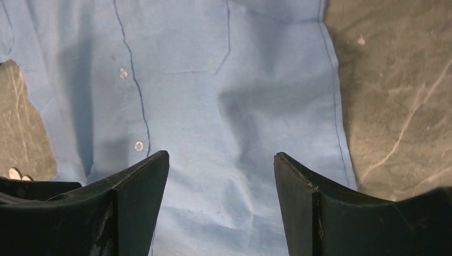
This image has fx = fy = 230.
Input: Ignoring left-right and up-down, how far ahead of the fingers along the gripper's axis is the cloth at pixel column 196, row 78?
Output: 8.3 centimeters
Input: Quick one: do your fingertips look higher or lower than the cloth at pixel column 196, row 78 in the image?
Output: lower
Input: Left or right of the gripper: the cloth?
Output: left
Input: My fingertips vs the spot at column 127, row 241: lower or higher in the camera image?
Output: higher
